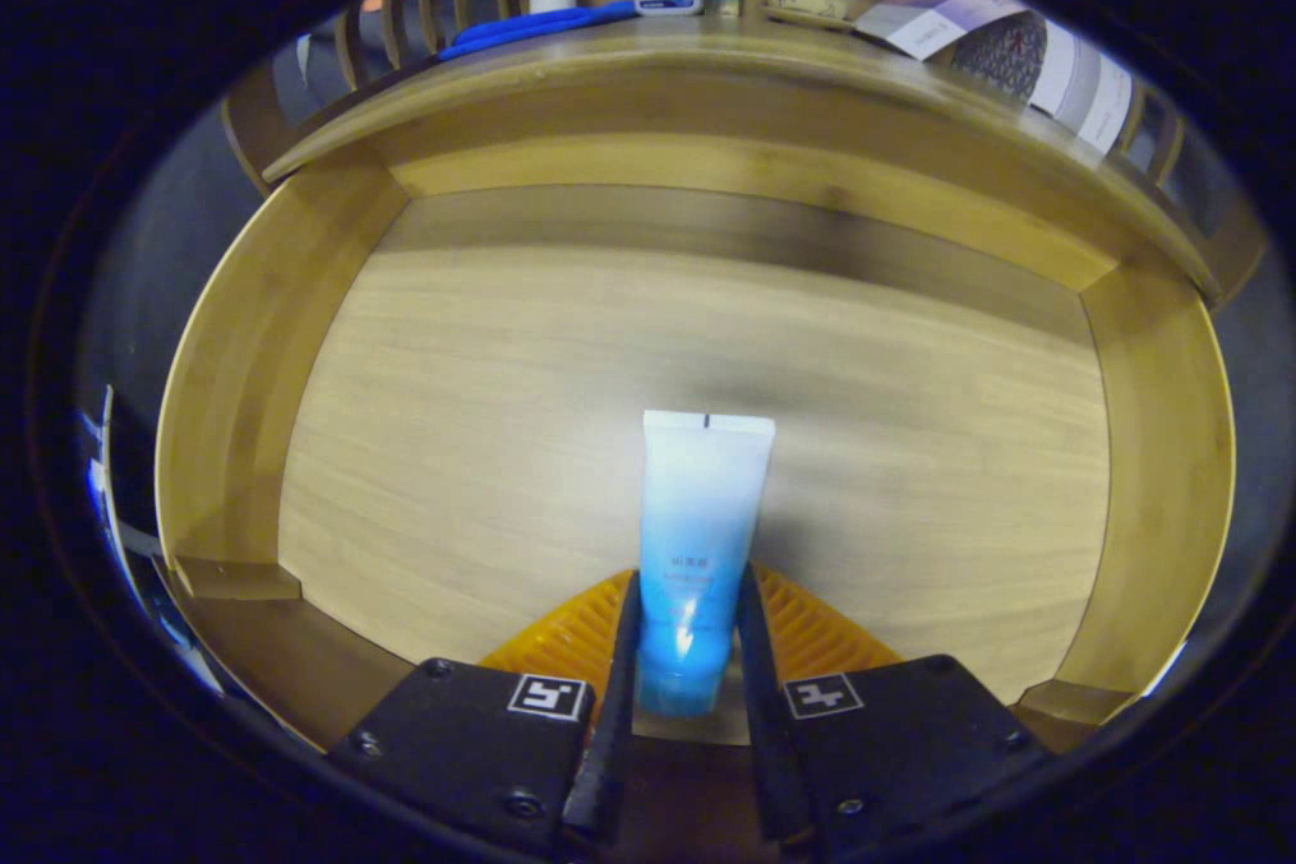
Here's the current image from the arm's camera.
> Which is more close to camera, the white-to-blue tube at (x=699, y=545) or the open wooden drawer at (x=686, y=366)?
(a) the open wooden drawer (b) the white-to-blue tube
(b)
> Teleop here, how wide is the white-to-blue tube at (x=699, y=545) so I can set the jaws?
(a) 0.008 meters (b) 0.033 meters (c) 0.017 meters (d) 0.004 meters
(b)
